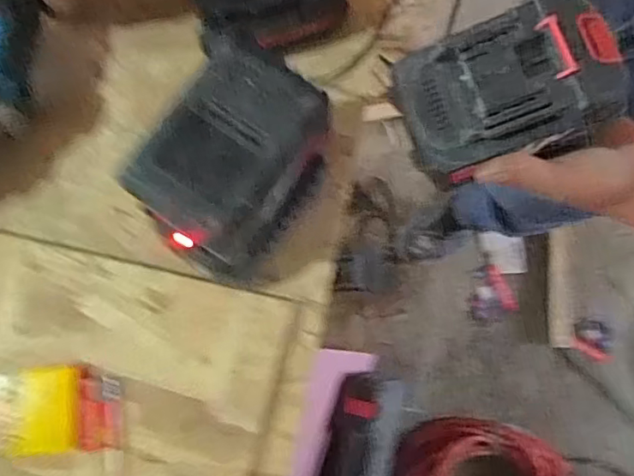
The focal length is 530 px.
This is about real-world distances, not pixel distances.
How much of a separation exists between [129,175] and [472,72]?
0.619ft

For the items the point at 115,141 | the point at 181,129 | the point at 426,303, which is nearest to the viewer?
the point at 181,129

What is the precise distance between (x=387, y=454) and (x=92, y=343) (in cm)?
85.9

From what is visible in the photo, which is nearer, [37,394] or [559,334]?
[37,394]

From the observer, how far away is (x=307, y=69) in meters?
0.43

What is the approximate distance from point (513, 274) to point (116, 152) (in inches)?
41.25

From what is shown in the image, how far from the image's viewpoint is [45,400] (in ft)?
1.24

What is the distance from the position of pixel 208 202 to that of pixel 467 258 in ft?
3.44

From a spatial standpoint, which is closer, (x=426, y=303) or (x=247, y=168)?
(x=247, y=168)

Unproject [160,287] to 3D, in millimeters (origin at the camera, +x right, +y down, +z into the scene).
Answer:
(-116, 36, 402)

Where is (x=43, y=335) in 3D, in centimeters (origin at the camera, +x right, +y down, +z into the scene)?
(-19.8, 7.0, 39.3)

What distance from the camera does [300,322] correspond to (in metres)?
0.40

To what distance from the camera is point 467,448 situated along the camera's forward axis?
1.17m

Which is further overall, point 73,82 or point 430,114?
point 73,82

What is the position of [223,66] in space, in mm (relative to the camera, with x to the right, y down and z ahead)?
(-52, -95, 289)

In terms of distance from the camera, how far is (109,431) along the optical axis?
38.0 centimetres

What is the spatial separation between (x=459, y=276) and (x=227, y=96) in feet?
3.42

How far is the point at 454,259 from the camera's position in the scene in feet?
4.05

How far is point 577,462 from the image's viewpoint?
1.20 meters

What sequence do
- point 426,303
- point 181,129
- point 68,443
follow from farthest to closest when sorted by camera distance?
point 426,303 > point 68,443 > point 181,129

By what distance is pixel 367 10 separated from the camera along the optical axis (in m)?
0.45

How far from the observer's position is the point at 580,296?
4.133ft

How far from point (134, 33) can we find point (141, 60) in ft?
0.08
